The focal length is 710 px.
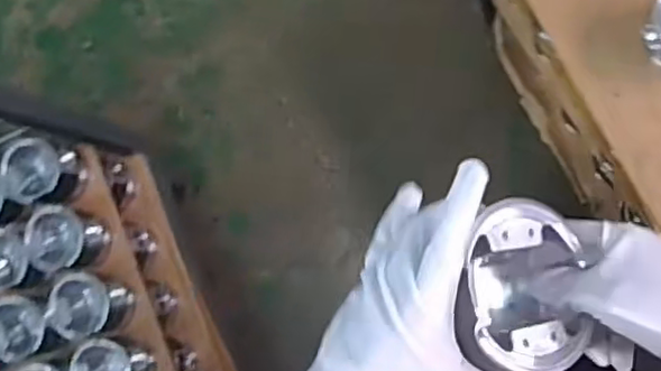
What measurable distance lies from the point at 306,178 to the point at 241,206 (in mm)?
148

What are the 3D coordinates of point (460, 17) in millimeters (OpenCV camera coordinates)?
(285, -358, 1525)

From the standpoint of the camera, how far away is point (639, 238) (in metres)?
0.38

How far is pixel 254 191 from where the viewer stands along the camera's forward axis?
1548 mm

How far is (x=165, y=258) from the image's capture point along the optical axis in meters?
1.35

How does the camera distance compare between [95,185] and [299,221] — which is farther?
[299,221]

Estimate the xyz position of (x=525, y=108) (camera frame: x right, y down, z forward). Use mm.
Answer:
(340, -132, 1203)

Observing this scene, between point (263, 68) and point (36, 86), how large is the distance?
55.8cm

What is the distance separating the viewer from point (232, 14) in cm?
160.1

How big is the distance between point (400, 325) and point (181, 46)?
1.36 metres

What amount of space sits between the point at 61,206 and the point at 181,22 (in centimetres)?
59.8

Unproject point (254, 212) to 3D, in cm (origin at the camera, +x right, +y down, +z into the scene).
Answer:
(-15.1, 6.0, 154.4)

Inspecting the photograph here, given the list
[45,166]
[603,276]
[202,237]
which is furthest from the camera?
[202,237]

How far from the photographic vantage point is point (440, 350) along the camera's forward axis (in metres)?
0.36

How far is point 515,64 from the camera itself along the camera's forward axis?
119.9cm

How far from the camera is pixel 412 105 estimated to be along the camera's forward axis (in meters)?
1.57

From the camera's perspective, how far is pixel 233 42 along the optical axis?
62.89 inches

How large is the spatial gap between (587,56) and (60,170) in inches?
32.91

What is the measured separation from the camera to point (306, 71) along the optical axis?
1.54m

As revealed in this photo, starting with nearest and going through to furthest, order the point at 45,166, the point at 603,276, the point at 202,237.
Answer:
the point at 603,276 → the point at 45,166 → the point at 202,237

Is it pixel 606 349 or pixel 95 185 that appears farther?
pixel 95 185

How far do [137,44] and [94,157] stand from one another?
0.43 metres
